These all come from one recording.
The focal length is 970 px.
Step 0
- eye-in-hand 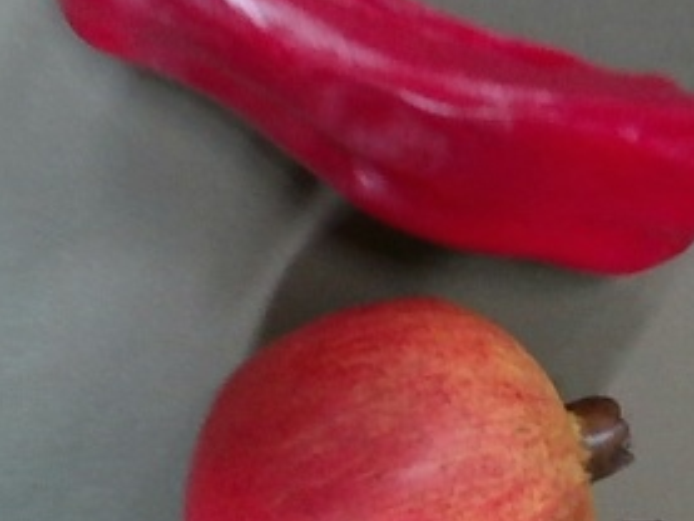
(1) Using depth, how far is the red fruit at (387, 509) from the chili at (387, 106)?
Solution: 0.066 m
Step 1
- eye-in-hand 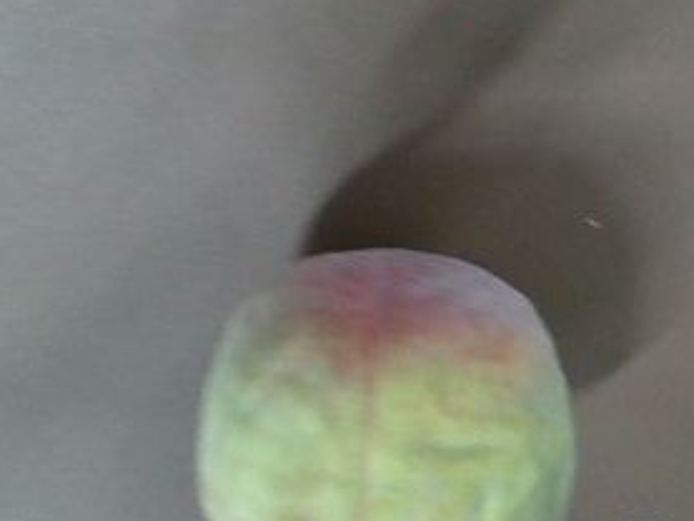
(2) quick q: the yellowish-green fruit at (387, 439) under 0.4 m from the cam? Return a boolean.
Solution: true
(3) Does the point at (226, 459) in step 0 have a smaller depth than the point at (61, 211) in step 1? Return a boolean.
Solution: true
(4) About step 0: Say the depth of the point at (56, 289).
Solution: 0.212 m
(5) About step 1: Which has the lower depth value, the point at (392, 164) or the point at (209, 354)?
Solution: the point at (392, 164)
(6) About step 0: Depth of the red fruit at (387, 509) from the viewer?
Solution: 0.160 m
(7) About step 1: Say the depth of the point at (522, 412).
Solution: 0.170 m
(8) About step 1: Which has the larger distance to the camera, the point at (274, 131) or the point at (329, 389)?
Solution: the point at (274, 131)
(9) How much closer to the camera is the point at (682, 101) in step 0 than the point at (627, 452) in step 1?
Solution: 0.074 m
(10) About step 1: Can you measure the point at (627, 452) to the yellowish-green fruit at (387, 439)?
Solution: 0.106 m
